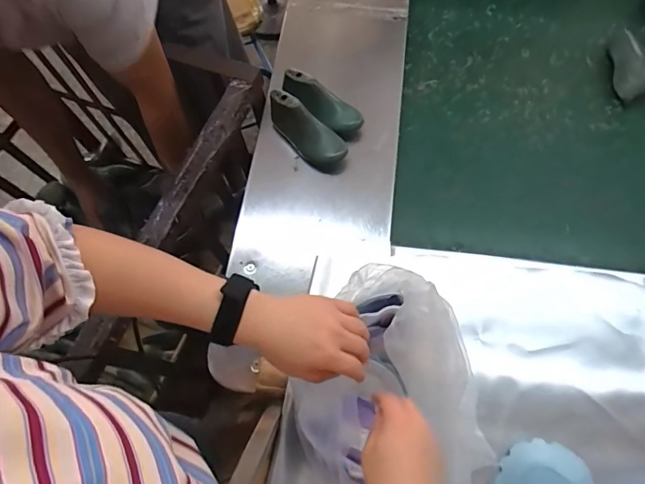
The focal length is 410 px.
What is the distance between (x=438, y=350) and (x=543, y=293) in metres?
0.253

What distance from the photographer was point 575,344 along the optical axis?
0.574m

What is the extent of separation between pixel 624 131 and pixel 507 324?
1.457ft

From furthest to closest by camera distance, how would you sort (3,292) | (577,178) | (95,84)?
1. (95,84)
2. (577,178)
3. (3,292)

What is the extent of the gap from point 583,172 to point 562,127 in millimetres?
92

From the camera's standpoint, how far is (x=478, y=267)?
2.013 ft

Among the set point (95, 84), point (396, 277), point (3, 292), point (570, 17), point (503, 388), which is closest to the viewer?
point (3, 292)

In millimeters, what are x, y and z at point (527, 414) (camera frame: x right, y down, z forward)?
(268, 226, 534)

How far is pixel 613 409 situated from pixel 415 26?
2.423ft

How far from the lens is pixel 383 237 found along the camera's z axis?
0.642m

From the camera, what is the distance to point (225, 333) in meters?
0.382

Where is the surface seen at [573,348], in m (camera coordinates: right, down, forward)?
(0.352, 0.150, 0.573)

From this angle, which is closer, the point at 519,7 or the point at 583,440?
the point at 583,440

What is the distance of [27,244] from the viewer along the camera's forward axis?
297mm

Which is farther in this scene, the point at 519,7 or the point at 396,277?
the point at 519,7

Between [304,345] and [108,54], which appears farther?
[108,54]

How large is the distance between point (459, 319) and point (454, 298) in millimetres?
30

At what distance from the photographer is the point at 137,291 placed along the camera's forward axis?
0.355 meters

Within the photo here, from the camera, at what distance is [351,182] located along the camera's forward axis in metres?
0.686

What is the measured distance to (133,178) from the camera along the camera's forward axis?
1262mm

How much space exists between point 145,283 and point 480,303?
0.459 m

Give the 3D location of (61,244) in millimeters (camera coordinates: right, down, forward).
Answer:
(-208, 2, 328)

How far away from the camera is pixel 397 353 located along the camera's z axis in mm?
451
